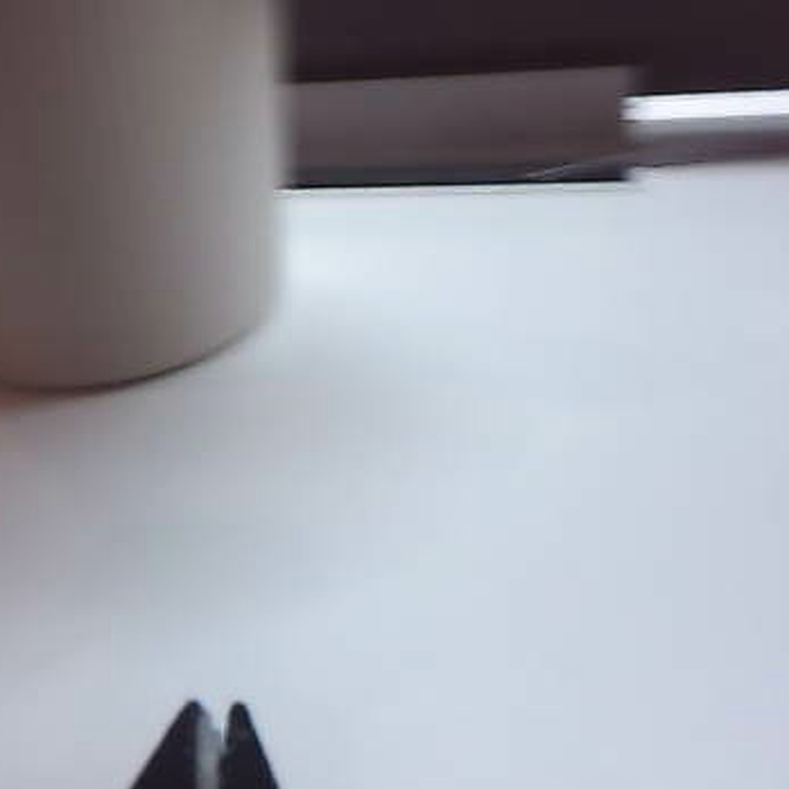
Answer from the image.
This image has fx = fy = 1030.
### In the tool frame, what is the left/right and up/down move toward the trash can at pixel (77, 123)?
9.4 centimetres left, then 7.3 centimetres down

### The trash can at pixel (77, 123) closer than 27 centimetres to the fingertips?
no

